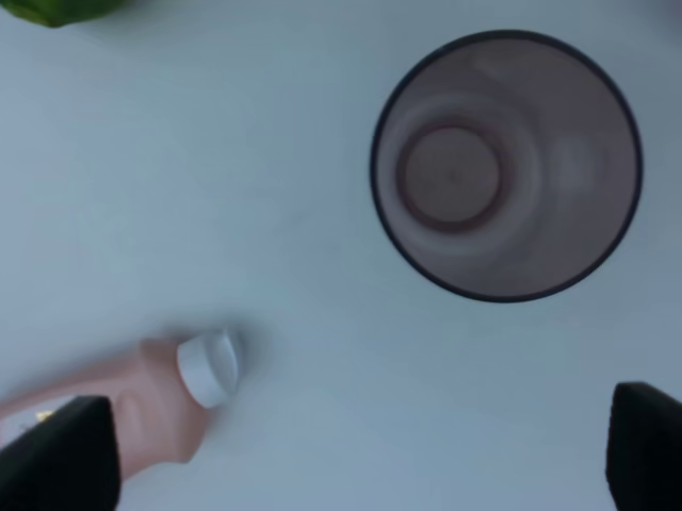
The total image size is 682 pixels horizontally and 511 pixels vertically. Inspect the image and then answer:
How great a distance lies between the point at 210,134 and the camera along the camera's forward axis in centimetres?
25.9

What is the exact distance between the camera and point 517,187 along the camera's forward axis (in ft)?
0.867

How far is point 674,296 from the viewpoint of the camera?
0.270 m

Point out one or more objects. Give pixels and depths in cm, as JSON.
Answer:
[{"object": "pink white-capped bottle", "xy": [140, 400], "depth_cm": 24.5}, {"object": "translucent mauve cup", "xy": [506, 165], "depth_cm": 26.4}]

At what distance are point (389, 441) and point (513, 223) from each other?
0.345 ft

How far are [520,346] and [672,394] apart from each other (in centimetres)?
6.9

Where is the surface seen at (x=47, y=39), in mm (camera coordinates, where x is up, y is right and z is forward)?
(87, -114, 255)

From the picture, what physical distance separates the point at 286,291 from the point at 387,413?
2.65 inches

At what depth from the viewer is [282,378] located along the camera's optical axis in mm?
270

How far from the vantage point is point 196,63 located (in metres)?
0.257

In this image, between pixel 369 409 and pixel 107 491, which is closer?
pixel 107 491

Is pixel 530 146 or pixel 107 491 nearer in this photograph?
pixel 107 491

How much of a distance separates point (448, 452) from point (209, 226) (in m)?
0.139

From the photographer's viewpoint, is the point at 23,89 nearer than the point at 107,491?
No

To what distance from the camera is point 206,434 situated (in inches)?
10.75

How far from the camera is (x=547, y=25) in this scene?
0.848ft

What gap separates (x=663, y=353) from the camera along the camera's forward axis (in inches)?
10.73

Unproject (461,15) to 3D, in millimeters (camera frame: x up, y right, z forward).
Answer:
(98, 49, 257)
